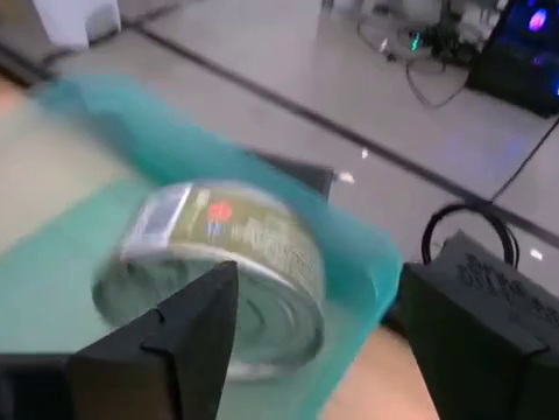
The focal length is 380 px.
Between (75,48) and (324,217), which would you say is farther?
(75,48)

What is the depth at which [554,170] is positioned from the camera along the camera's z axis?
165.9 centimetres

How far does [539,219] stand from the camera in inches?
57.40

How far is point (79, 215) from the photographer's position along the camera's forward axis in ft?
0.702

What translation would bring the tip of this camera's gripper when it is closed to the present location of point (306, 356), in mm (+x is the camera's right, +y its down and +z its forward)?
(0, 38, 39)

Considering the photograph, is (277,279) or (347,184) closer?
(277,279)

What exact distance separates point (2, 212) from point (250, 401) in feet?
0.564

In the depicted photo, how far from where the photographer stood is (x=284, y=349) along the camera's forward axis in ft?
0.478

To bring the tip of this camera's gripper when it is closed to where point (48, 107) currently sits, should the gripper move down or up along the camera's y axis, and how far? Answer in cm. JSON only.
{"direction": "up", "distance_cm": 9.2}

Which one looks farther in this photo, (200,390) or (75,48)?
(75,48)

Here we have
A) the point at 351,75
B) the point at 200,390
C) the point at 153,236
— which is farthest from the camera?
the point at 351,75

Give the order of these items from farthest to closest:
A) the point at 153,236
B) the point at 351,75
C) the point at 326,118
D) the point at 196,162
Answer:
1. the point at 351,75
2. the point at 326,118
3. the point at 196,162
4. the point at 153,236

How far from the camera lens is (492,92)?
6.608 feet

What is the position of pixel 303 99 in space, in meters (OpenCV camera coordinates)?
(0.113, -0.523, 1.801)

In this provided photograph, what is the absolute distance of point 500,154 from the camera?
66.67 inches

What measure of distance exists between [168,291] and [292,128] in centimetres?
158.4

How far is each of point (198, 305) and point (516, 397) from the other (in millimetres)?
58

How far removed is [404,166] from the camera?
1.587 m

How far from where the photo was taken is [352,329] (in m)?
0.177

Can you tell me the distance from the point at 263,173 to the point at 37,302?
126mm

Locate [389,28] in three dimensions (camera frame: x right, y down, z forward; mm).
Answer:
(700, -1152, 2399)

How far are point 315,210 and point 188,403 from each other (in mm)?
112

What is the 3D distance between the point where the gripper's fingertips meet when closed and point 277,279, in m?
0.014

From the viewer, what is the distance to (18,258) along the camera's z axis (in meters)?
0.194

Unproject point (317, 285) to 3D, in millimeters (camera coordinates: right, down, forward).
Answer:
(13, 26, 129)

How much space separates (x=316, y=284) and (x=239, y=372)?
6.7 centimetres

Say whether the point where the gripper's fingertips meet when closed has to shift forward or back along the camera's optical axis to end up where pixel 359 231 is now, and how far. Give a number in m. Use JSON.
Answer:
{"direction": "forward", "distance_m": 0.049}
